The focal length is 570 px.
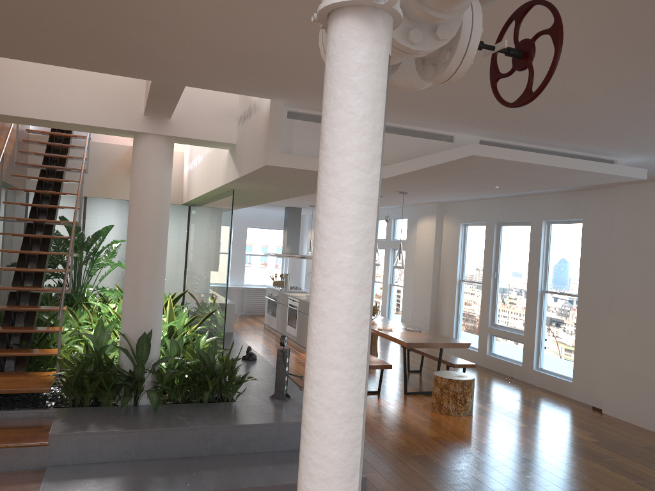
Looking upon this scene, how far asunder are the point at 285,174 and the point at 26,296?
307cm

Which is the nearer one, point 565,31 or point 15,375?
point 565,31

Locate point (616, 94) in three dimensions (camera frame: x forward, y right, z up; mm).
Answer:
(3182, 1620, 849)

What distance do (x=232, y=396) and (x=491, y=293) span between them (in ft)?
18.0

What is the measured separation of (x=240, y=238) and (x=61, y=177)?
22.9 feet

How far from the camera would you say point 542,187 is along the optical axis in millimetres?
5979

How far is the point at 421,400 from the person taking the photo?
22.2ft

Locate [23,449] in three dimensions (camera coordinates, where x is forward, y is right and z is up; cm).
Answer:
(376, -201, -136)

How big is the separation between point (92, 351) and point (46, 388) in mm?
471

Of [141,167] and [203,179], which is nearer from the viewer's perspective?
[141,167]

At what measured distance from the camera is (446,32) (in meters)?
1.16

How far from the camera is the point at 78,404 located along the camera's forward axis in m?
4.61

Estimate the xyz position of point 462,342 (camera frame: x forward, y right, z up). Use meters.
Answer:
(6.85, 1.63, -1.18)

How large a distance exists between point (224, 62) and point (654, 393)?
5710mm

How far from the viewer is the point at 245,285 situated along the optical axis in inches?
548

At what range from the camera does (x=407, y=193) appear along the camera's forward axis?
729 centimetres

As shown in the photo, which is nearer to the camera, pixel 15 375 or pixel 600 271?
pixel 15 375

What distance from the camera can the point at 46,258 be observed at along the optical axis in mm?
5841

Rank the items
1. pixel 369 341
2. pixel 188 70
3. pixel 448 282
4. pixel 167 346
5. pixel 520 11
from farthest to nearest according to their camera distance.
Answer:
1. pixel 448 282
2. pixel 167 346
3. pixel 188 70
4. pixel 520 11
5. pixel 369 341

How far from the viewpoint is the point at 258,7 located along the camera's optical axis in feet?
7.63

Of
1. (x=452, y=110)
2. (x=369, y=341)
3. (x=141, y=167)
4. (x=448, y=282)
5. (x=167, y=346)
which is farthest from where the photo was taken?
(x=448, y=282)

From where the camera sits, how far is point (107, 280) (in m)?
8.59

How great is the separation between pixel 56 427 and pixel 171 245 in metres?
5.14
